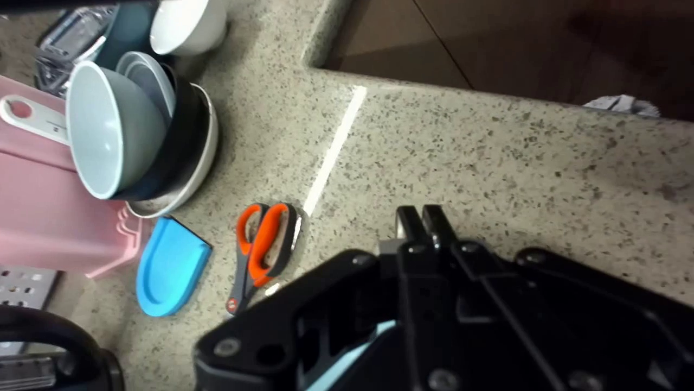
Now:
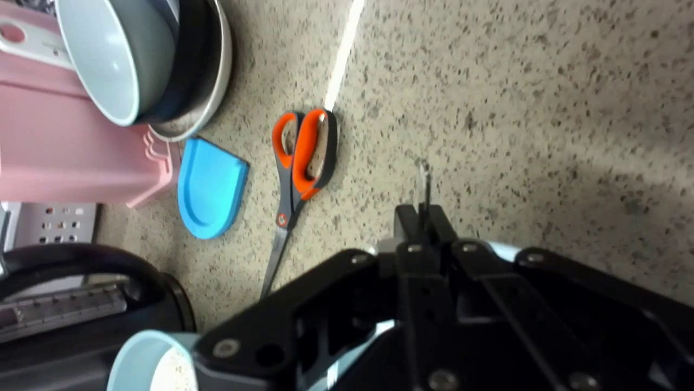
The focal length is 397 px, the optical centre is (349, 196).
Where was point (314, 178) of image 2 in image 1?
[269, 266]
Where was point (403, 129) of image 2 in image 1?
[354, 230]
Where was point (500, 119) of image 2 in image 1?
hidden
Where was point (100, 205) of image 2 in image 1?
[59, 273]
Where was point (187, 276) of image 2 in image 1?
[128, 355]
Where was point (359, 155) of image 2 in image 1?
[313, 249]
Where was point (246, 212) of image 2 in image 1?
[200, 293]
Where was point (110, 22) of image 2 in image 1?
[110, 110]
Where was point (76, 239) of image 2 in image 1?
[25, 305]
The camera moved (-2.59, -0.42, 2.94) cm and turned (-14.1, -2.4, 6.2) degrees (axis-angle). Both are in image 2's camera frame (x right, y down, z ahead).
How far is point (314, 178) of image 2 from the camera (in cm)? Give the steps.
In image 1: (269, 266)
Lens distortion: small
Corrected for the turn = (269, 266) rotated by (14.1, 2.4, -6.2) degrees = (290, 175)
Disparity in x = 290 − 314 = -24 px
Pixels from centre = 290 − 349 = -59 px
Depth = (focal length × move right − pixels from centre × move ahead) ÷ disparity = (397 × (-2.59) − (-59) × 2.94) ÷ (-24) = (-1028.23 − (-173.46)) ÷ (-24) = -854.77 ÷ (-24) = 35.6 cm
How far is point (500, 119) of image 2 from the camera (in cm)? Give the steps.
In image 1: hidden, so can't triangulate
Depth by eye ≈ 26.6 cm
